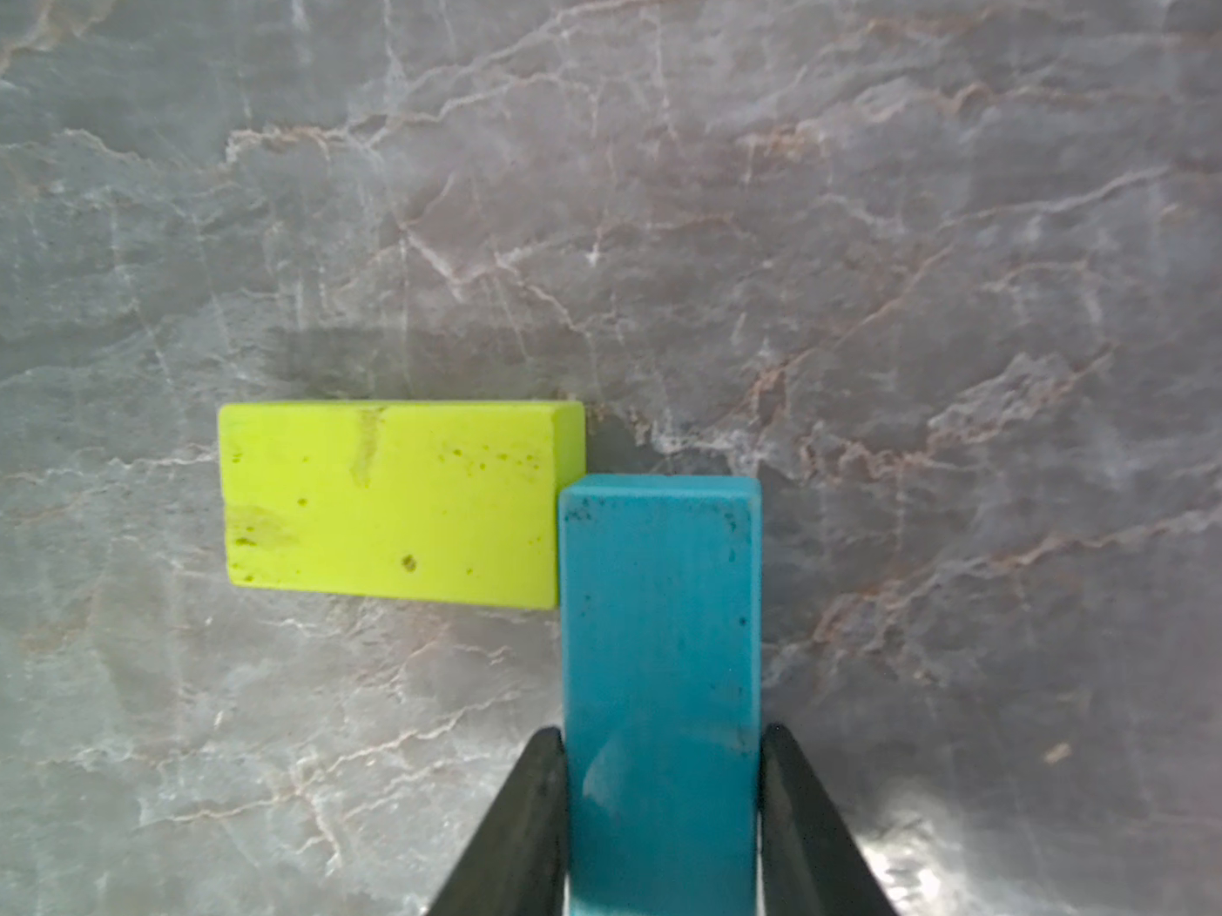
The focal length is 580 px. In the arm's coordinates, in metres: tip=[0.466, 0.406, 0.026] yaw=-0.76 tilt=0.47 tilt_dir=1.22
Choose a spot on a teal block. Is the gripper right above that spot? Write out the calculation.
Teal block: pixel (659, 542)
Going straight down, the gripper lands at: (670, 774)
Gap right in the image: about 0.000 m
Gap up in the image: about 0.037 m
Image right, in the arm's axes = (cos(yaw), sin(yaw)) = (cos(-0.76), sin(-0.76)) = (0.725, -0.689)
Image up, in the arm's axes = (-sin(yaw), cos(yaw)) = (0.689, 0.725)
Move = gap right * image right + gap up * image up = 0.000 * (0.725, -0.689) + 0.037 * (0.689, 0.725) = (0.025, 0.027) m
Goal = tip + move = (0.466, 0.406) + (0.025, 0.027) = (0.491, 0.433) m
Distance to move = sqrt(0.025^2 + 0.027^2) = 0.037 m
Lined up (within 0.02 m)? 0.037 >= 0.02, so no
